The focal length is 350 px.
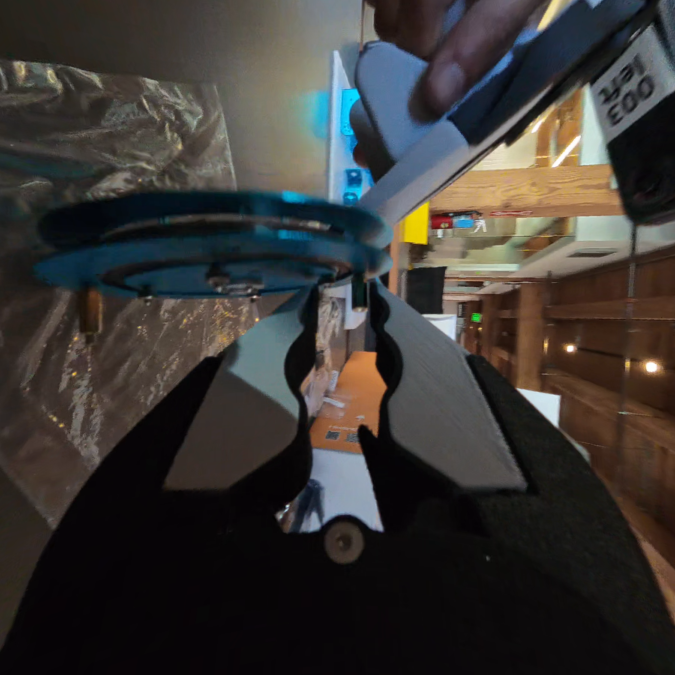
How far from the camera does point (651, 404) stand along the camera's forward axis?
152.16 inches

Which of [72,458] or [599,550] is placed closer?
[599,550]

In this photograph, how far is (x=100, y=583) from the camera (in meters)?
0.054

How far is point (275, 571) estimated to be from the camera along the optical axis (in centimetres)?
5.0

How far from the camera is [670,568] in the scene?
3.151 meters

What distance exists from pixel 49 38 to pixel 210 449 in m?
0.156

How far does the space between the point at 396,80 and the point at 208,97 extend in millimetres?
128

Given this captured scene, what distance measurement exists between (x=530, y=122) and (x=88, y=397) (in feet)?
0.773

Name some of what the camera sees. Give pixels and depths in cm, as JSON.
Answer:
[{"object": "brass standoff", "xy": [90, 311], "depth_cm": 12.7}, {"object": "short green standoff", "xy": [358, 294], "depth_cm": 14.3}]

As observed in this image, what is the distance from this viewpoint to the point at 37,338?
12.5 centimetres

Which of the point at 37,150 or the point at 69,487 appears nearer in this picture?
the point at 37,150

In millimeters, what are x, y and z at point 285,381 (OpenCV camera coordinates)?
(-13, 10, 86)

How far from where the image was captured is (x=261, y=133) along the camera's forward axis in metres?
0.262

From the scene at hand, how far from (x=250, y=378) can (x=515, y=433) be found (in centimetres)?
6.2

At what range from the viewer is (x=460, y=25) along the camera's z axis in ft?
0.390

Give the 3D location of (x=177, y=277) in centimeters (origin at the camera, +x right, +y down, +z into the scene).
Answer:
(-4.9, -1.9, 10.7)

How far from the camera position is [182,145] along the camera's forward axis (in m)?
0.184
